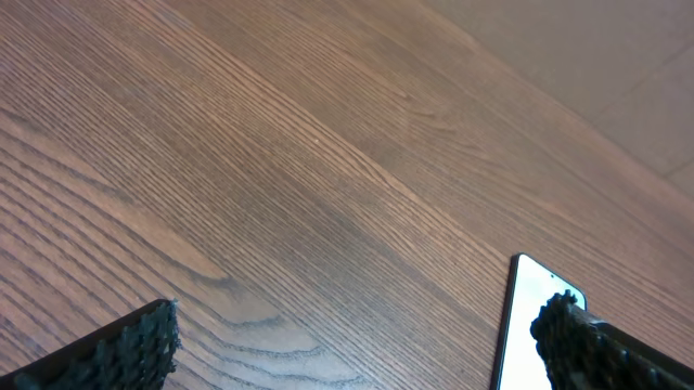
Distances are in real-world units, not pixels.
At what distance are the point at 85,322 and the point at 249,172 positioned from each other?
0.134 m

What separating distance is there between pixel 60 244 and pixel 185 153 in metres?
0.093

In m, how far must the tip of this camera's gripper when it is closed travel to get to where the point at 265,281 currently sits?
0.142

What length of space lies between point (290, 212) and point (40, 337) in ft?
0.495

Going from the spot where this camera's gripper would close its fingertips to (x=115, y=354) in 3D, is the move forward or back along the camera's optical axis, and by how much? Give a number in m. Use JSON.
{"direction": "back", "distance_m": 0.018}

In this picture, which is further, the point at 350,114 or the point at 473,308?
the point at 350,114

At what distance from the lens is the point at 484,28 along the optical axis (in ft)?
1.815

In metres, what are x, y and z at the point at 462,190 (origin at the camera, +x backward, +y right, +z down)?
(-0.347, 0.113, -0.006)

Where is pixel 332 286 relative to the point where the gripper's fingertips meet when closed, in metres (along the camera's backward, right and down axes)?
(-0.146, -0.010, 0.028)

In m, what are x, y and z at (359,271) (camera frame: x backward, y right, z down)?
(-0.255, 0.008, 0.055)

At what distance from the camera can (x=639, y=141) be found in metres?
0.546

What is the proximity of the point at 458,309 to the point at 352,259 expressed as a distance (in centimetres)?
9.1

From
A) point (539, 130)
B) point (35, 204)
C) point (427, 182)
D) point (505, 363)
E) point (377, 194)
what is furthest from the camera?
point (539, 130)

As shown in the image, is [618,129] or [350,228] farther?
[618,129]

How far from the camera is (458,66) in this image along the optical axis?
1.595 feet

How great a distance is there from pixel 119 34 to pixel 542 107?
531 mm

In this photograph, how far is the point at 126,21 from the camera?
0.981ft

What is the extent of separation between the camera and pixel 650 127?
529 millimetres

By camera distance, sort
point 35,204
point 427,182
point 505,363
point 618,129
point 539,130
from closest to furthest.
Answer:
point 505,363
point 35,204
point 427,182
point 539,130
point 618,129

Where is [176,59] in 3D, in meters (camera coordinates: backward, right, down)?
(-0.298, -0.146, -0.116)

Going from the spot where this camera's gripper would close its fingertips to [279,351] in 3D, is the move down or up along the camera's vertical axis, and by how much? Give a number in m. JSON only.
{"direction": "down", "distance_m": 0.058}

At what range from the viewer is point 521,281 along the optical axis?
0.992ft

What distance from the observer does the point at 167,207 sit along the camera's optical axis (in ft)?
0.745

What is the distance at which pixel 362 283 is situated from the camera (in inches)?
9.89

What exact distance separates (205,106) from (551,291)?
1.095 feet

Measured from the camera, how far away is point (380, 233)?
281 mm

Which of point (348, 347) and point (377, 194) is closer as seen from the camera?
point (348, 347)
